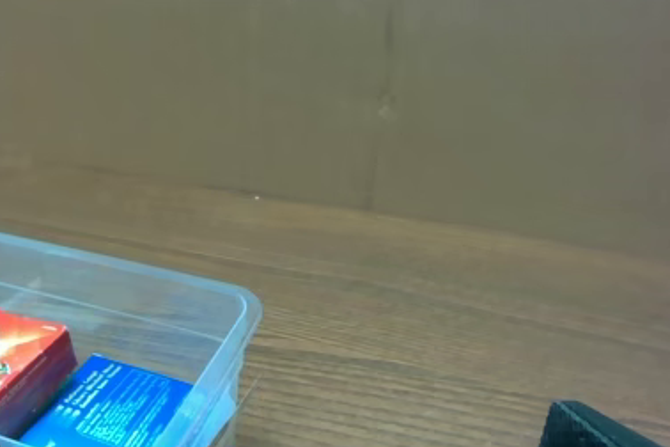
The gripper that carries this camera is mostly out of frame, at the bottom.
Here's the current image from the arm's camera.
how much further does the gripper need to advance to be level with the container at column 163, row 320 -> 19.9 cm.
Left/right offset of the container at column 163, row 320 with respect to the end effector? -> 5.5 cm to the left.
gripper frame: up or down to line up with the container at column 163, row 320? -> Down.
